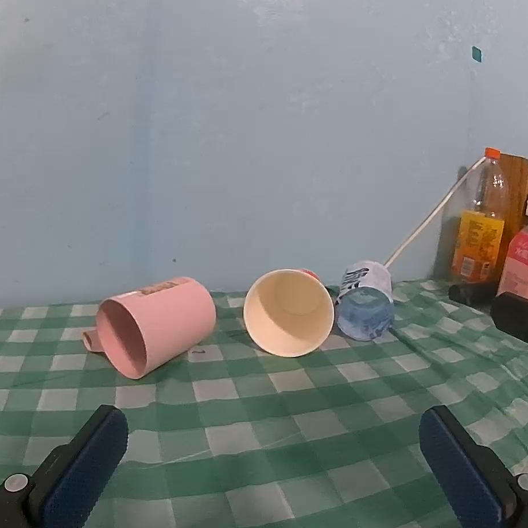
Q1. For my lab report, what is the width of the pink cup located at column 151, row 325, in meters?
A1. 0.066 m

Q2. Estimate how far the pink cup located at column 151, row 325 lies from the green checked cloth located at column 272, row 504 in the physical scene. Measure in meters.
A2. 0.162 m

